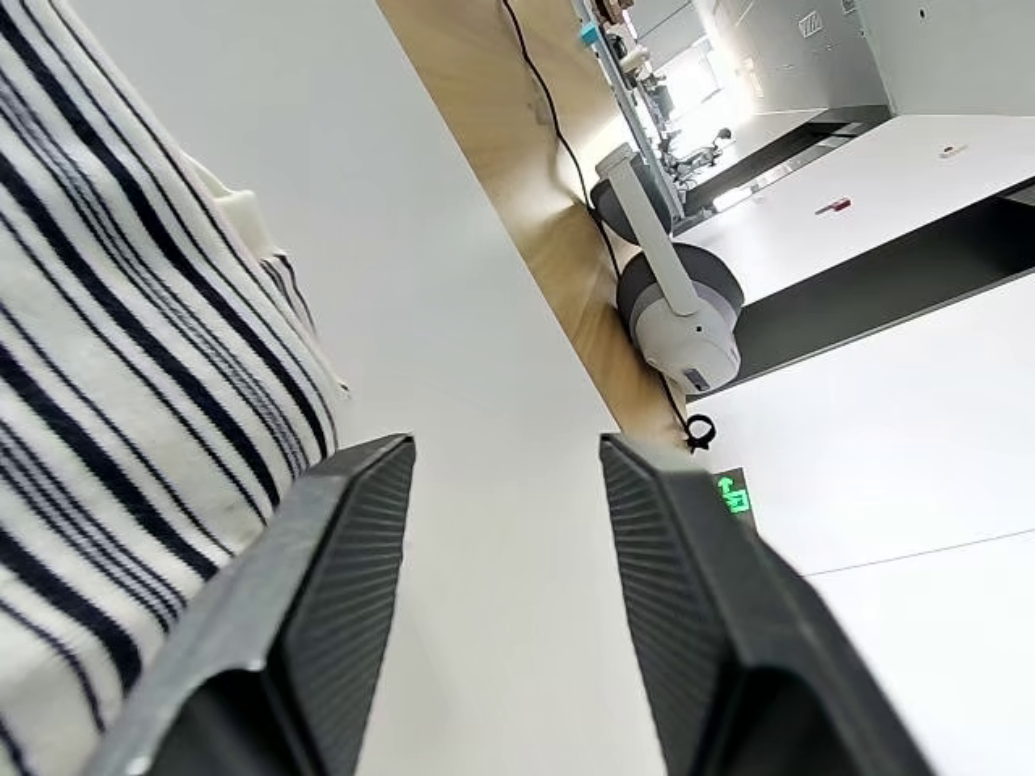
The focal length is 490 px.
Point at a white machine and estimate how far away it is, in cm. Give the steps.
Position in the image: (681, 298)
Endpoints: (618, 306), (697, 247)
Apparent size = √((697 − 618)² + (306 − 247)²) = 99 px
True size ≈ 9.3 cm
Distance = focal length × true size / apparent size = 490 × 9.3 / 99 = 46.0 cm
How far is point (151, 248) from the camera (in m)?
0.111
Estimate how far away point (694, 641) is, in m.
0.062
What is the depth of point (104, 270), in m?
0.103
